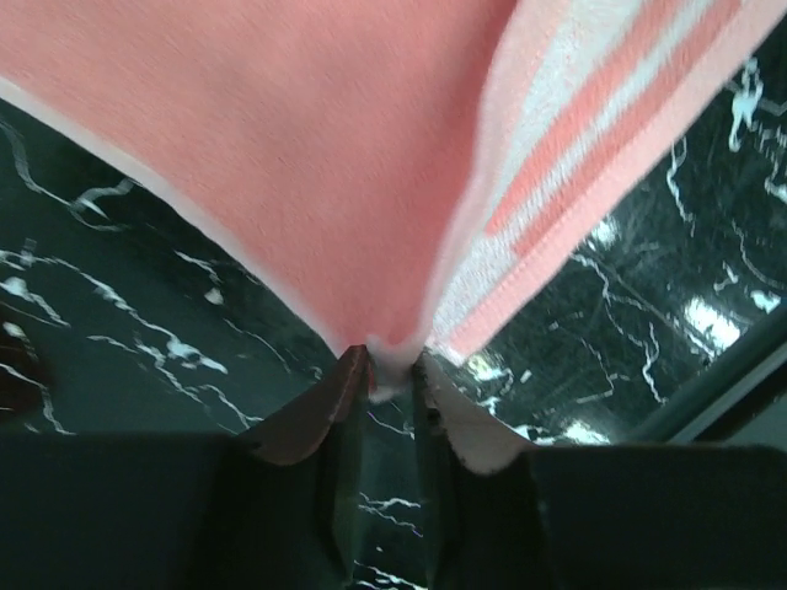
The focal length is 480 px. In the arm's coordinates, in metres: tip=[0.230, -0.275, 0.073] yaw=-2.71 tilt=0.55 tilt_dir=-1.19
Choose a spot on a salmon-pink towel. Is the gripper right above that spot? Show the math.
Salmon-pink towel: at (402, 160)
Going straight down, the gripper lands at: (387, 319)
Error right in the picture ≈ 0.005 m
Error up in the picture ≈ 0.059 m
Picture right, in the arm's axes = (cos(yaw), sin(yaw)) = (cos(-2.71), sin(-2.71)) = (-0.908, -0.418)
Picture up, in the arm's axes = (-sin(yaw), cos(yaw)) = (0.418, -0.908)
Move = error right · picture right + error up · picture up = 0.005 · (-0.908, -0.418) + 0.059 · (0.418, -0.908) = (0.020, -0.056) m
Target = tip + move = (0.230, -0.275) + (0.020, -0.056) = (0.250, -0.331) m
Length of the move = √(0.020² + (-0.056)²) = 0.059 m
Lined up (within 0.02 m)? 0.059 ≥ 0.02, so no
